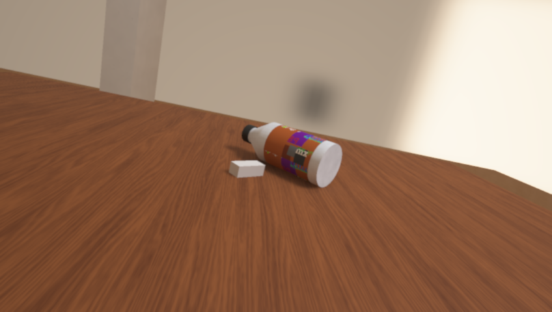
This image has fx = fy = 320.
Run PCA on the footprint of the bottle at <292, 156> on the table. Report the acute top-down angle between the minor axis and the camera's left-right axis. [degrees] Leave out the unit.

54

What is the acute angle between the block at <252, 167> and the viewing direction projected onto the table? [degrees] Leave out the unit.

45

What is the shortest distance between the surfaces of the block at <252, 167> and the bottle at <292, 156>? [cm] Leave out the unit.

2.8

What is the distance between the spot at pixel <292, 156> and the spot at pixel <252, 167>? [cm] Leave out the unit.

5.9

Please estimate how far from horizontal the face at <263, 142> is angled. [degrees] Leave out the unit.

81

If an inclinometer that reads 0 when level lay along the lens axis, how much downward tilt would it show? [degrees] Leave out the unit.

15

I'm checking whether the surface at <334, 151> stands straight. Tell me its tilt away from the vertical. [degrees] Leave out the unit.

0

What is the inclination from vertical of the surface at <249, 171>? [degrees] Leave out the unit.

0

